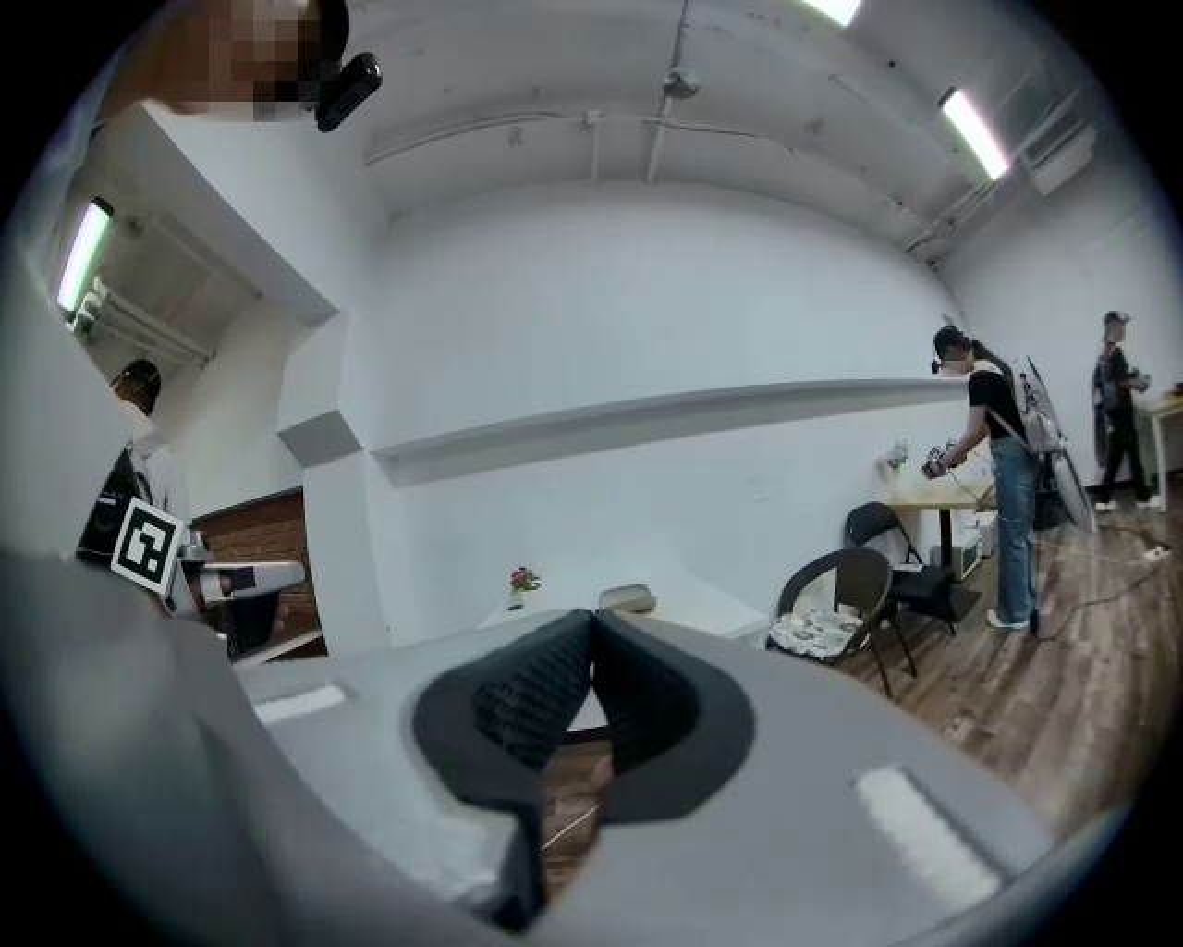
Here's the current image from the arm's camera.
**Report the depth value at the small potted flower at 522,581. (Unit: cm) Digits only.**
101.9

